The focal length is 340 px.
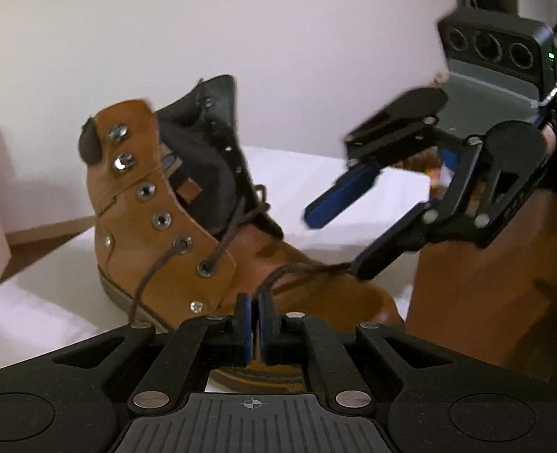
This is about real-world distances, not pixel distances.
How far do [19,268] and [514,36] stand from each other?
1.942 m

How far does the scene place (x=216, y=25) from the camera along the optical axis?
1.530 meters

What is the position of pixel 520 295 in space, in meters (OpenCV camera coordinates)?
(1.166, 0.332, 1.327)

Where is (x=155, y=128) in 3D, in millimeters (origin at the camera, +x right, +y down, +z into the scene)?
(-84, -67, 218)

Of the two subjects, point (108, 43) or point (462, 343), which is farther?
point (108, 43)

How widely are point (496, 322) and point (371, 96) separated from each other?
1591 millimetres

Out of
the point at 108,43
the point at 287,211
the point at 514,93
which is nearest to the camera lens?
the point at 514,93

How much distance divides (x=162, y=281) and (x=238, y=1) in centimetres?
175.7

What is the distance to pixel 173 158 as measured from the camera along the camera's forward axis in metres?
0.269

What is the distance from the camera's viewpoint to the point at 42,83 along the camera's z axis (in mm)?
1280

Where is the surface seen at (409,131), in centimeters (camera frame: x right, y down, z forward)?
(9.4, -6.7, 22.7)

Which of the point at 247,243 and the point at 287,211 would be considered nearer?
the point at 247,243

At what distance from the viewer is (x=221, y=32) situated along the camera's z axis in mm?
1560

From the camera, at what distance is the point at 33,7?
42.15 inches

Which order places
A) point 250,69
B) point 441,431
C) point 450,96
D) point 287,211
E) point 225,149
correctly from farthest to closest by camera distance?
point 250,69 → point 287,211 → point 225,149 → point 450,96 → point 441,431

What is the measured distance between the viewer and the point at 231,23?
61.13 inches

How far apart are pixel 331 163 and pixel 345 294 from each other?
45.9 centimetres

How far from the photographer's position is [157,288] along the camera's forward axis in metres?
0.236

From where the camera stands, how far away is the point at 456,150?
20.7cm

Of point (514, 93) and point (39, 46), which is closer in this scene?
point (514, 93)

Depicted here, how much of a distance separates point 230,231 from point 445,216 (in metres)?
0.149

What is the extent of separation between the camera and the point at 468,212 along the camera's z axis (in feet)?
0.558

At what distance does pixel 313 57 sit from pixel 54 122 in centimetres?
147.1
